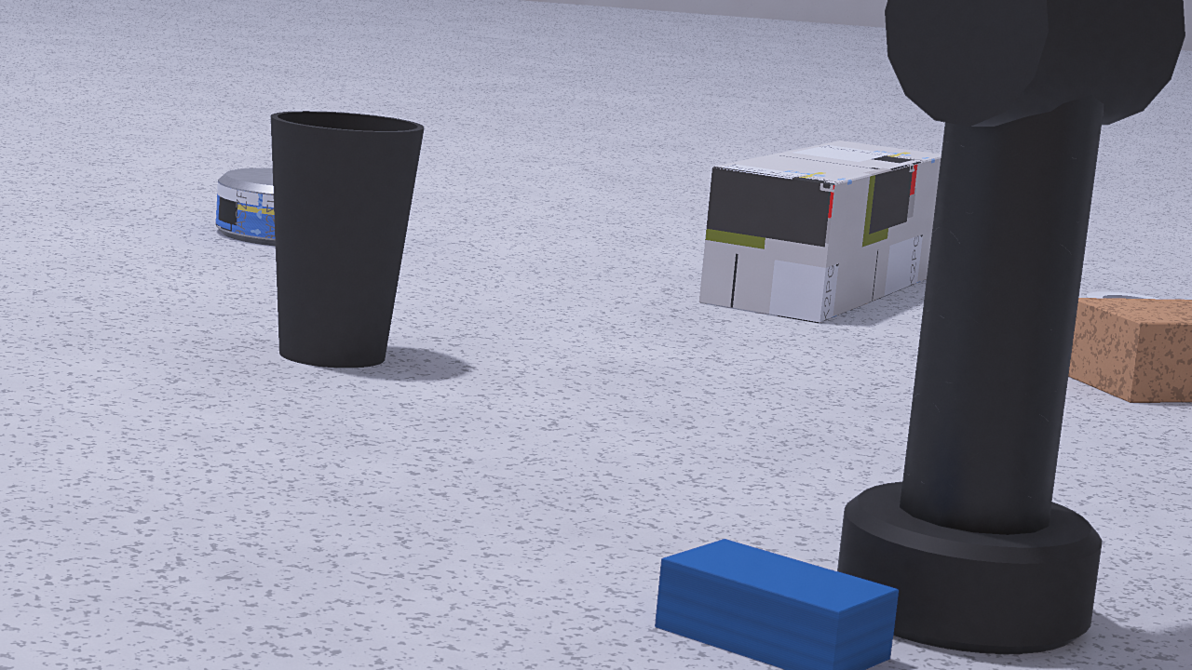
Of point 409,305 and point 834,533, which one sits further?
point 409,305

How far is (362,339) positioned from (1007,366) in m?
0.40

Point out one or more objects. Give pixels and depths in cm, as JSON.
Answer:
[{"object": "block", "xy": [776, 608], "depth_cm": 68.5}, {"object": "box", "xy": [818, 229], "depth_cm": 123.1}]

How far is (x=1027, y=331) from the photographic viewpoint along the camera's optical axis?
71.2cm

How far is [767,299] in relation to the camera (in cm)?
124.9

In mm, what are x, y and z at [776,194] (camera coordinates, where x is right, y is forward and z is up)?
(97, 1239, 76)

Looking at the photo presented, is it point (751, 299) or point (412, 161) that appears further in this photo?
point (751, 299)

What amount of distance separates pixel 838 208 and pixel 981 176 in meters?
0.53

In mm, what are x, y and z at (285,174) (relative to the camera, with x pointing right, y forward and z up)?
(-138, 1016, 71)

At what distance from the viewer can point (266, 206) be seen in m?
1.32

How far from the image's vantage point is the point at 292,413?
94.2 cm

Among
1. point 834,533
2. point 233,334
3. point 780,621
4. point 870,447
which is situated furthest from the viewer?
point 233,334

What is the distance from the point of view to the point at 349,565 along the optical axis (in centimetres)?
74.9

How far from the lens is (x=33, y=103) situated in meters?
1.89

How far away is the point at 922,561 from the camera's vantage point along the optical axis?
0.71m

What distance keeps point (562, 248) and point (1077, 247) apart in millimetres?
713

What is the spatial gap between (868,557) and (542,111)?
1.49m

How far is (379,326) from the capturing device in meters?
1.04
